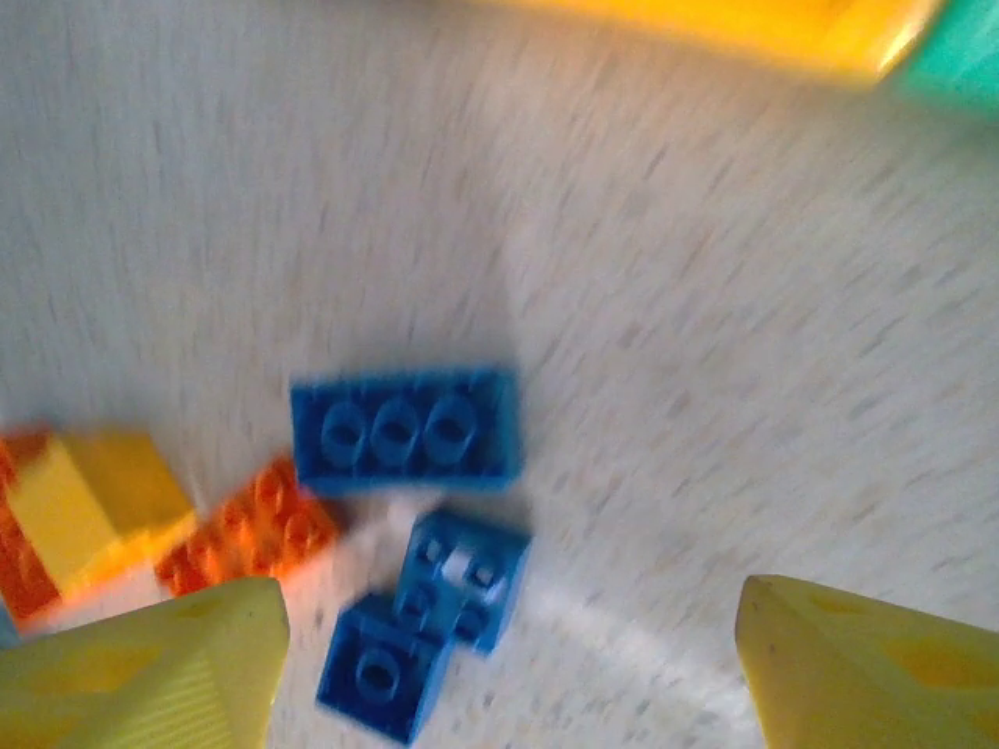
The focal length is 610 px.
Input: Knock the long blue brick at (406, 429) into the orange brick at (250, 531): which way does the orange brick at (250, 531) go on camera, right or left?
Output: left
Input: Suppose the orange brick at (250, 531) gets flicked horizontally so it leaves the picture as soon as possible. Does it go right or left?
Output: left
